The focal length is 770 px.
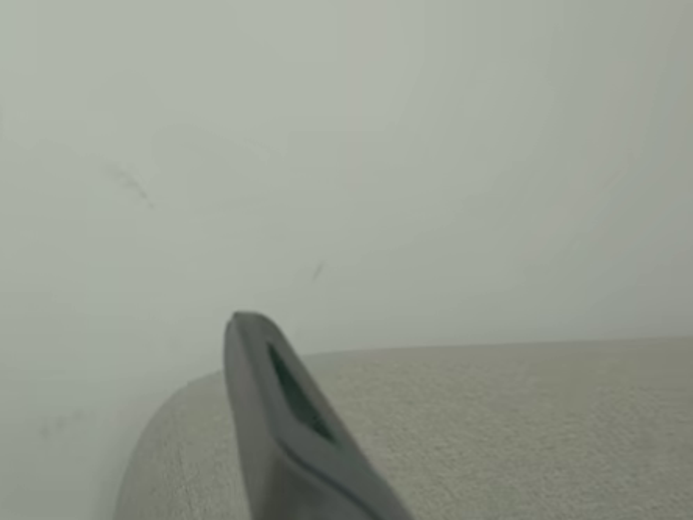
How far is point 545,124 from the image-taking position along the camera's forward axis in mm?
691

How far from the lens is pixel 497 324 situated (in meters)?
0.746

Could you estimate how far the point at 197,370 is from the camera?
2.204 ft

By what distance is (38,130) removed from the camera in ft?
1.834

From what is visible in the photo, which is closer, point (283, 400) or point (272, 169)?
point (283, 400)

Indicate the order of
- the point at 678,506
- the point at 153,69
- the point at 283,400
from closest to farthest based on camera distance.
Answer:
the point at 283,400 → the point at 678,506 → the point at 153,69

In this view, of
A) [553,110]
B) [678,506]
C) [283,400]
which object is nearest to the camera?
[283,400]

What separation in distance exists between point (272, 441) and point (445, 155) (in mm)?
603

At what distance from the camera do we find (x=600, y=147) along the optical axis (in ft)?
2.341

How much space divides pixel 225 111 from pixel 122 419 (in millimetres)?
289

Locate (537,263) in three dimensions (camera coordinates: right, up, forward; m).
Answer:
(0.153, -0.003, 0.736)

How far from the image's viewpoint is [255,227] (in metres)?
0.644

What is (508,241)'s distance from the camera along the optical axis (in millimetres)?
719

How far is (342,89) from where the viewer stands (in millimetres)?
628

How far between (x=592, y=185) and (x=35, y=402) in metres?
0.509

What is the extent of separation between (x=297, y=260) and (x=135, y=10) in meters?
0.245

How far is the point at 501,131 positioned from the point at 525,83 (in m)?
0.040

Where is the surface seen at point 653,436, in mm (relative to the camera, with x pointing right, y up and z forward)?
(146, -89, 441)

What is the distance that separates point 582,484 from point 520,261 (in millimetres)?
350

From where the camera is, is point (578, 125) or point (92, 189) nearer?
point (92, 189)

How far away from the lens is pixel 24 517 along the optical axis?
0.673 m

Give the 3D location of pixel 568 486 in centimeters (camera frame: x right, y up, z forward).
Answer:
(9.7, -10.4, 39.4)
